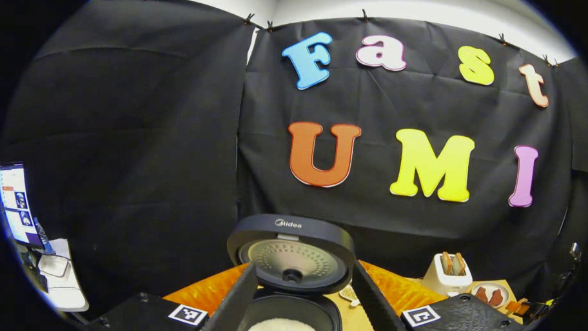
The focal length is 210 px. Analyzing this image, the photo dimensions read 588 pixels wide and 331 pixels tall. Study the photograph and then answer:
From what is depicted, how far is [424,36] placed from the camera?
61.2 cm

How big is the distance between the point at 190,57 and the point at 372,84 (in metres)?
0.801

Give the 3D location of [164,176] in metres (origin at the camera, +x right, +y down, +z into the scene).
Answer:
(-0.529, 0.042, 0.718)

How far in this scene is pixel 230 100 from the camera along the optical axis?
0.920 m

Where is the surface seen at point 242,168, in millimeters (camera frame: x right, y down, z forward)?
(-256, 16, 1000)

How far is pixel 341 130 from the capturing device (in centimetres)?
81.8

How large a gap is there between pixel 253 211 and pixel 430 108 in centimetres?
97.1

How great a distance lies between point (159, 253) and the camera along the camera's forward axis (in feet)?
2.248

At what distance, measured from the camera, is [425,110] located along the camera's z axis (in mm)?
663

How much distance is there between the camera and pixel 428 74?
25.23 inches

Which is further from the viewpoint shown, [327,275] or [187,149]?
[187,149]

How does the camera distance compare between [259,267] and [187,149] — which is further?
[187,149]

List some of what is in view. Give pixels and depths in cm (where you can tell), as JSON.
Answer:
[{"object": "cooker lid", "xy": [291, 255], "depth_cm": 32.0}, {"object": "screen", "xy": [17, 204]}, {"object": "plate", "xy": [489, 295]}, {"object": "white toaster", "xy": [447, 272], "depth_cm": 37.6}]

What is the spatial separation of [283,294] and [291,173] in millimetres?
606

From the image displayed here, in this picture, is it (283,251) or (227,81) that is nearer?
(283,251)

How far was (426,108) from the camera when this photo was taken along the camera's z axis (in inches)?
26.06

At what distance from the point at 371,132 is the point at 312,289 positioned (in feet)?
2.195

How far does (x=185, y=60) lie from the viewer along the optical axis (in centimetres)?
68.6
